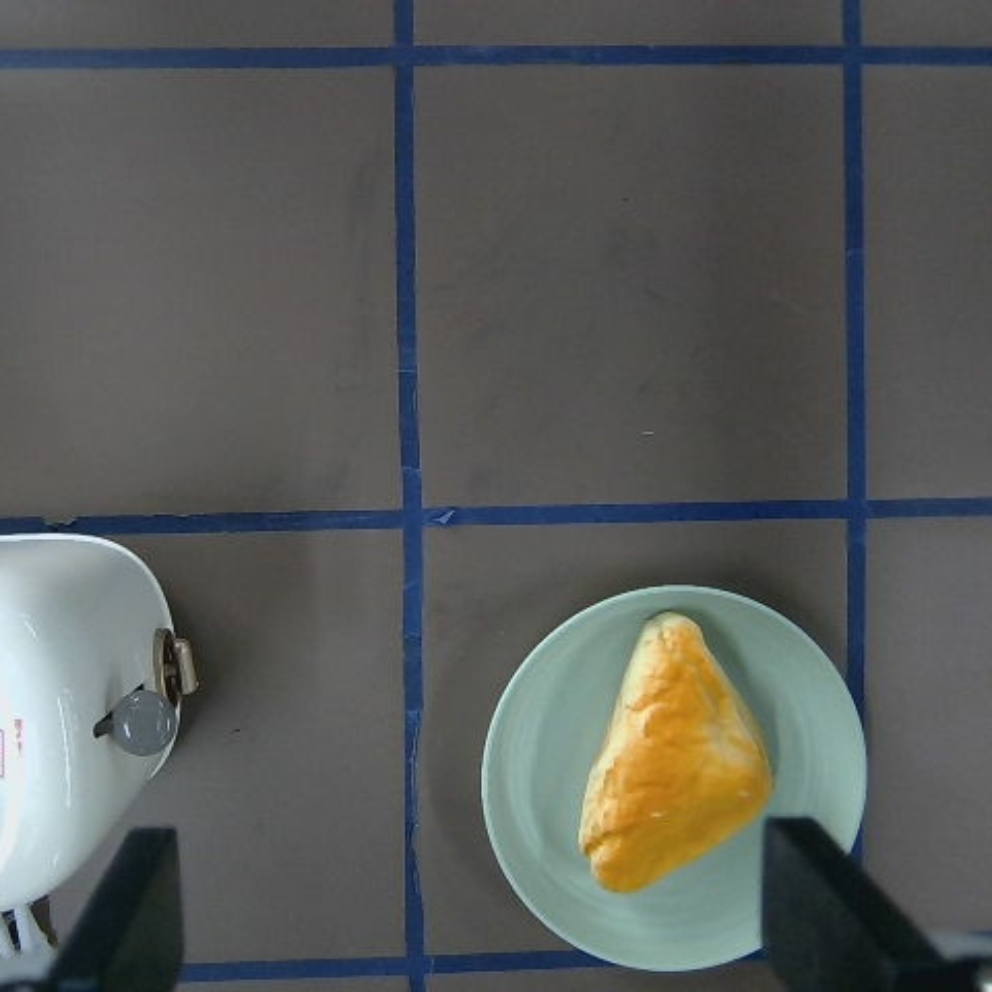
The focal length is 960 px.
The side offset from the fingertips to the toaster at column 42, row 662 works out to 138 mm left.
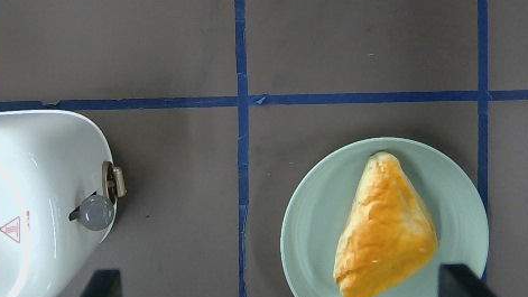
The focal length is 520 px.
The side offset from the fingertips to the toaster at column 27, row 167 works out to 150 mm left.
